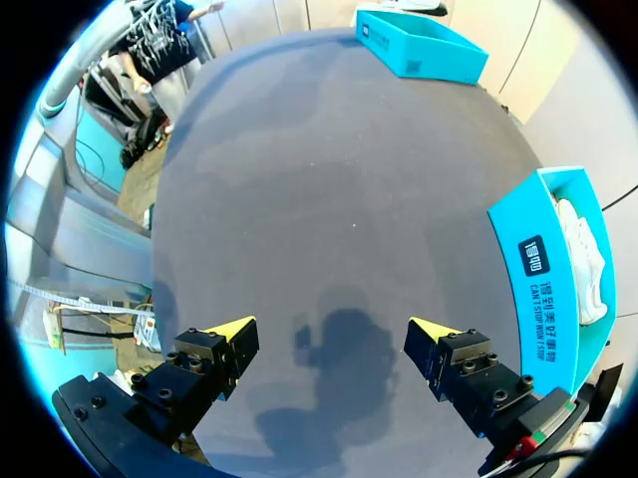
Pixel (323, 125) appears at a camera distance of 0.358 m.
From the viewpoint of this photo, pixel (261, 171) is 0.336 m away.
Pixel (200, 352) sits 0.062 m from the camera.
